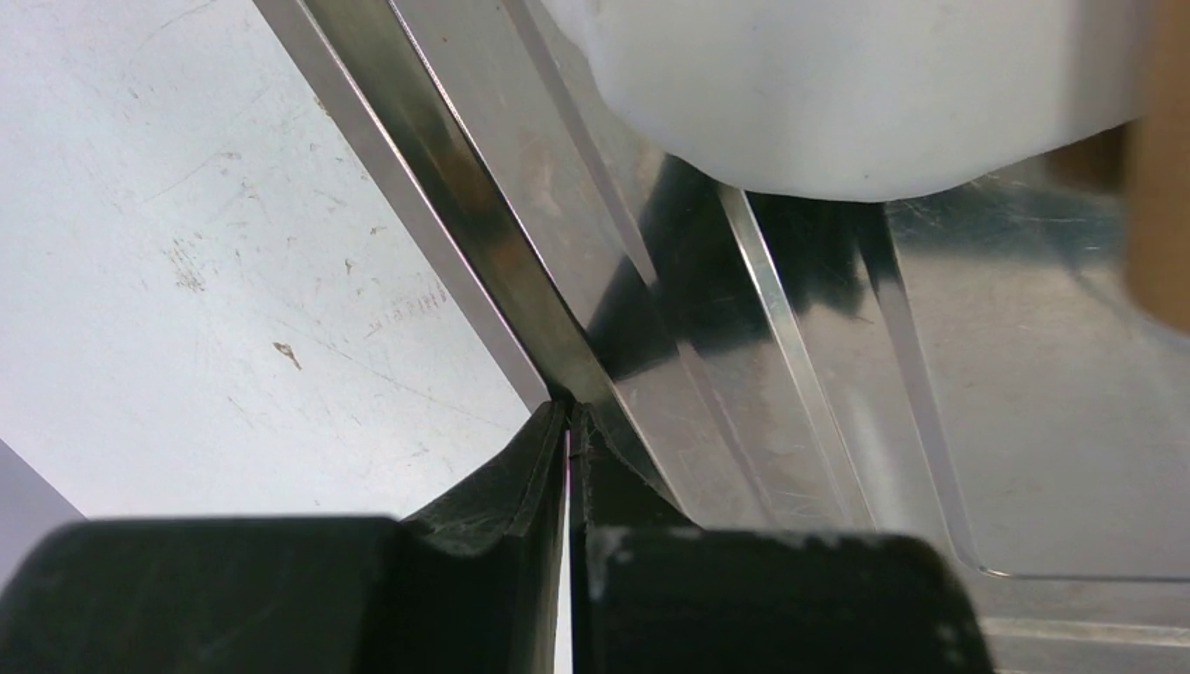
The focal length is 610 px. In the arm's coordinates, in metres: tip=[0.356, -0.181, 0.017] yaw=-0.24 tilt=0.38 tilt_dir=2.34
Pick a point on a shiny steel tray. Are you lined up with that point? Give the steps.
Shiny steel tray: pixel (856, 365)
Where the gripper would land: (582, 390)
Gap right in the picture ≈ 0.061 m
Gap up in the picture ≈ 0.025 m
Picture right, in the arm's axes = (cos(yaw), sin(yaw)) = (cos(-0.24), sin(-0.24)) = (0.971, -0.238)
Picture up, in the arm's axes = (-sin(yaw), cos(yaw)) = (0.238, 0.971)
Move = gap right × picture right + gap up × picture up = 0.061 × (0.971, -0.238) + 0.025 × (0.238, 0.971) = (0.065, 0.010) m
Goal = tip + move = (0.356, -0.181) + (0.065, 0.010) = (0.421, -0.171) m
Length of the move = √(0.065² + 0.010²) = 0.066 m
Lined up (within 0.02 m)? 0.066 ≥ 0.02, so no
